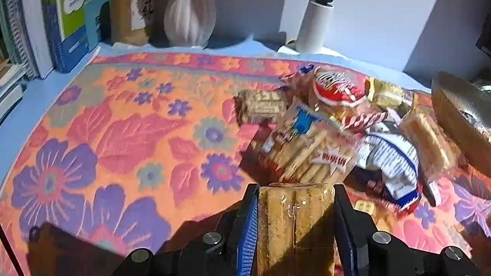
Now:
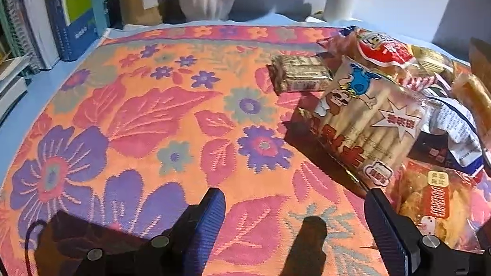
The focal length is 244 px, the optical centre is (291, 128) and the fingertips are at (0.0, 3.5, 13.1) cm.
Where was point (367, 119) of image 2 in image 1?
[305, 156]
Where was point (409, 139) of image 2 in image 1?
[339, 174]
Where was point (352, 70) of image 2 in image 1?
[298, 112]
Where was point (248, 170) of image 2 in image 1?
[207, 191]
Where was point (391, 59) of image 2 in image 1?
[341, 98]
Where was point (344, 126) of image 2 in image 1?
[287, 160]
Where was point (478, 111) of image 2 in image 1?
[422, 147]
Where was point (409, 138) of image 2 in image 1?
[339, 173]
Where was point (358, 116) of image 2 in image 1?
[298, 153]
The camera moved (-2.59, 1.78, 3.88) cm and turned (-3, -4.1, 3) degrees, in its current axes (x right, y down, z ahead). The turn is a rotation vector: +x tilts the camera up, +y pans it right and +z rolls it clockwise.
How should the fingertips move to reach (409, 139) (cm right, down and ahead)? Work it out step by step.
Match in image 1: (339, 174)
Lens distortion: too large to triangulate
Estimated depth ~ 15.1 cm
Right of the camera ~ 8.0 cm
Down from the camera ~ 0.7 cm
Offset = (right, down, depth) - fingertips = (8.0, 0.7, 15.1) - (0.0, 3.5, 13.1) = (8.0, -2.8, 2.0) cm
Between the fingers? no
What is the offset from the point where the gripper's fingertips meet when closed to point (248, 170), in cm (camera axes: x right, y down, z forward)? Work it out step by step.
Match in image 1: (207, 191)
Lens distortion: too large to triangulate
Estimated depth ~ 16.4 cm
Right of the camera = (x - centre x) * depth / focal length = (248 - 291) * 16.4 / 244 = -2.9 cm
Down from the camera = (y - centre y) * depth / focal length = (170 - 128) * 16.4 / 244 = 2.8 cm
Offset = (right, down, depth) - fingertips = (-2.9, 2.8, 16.4) - (0.0, 3.5, 13.1) = (-2.9, -0.7, 3.3) cm
Between the fingers? no
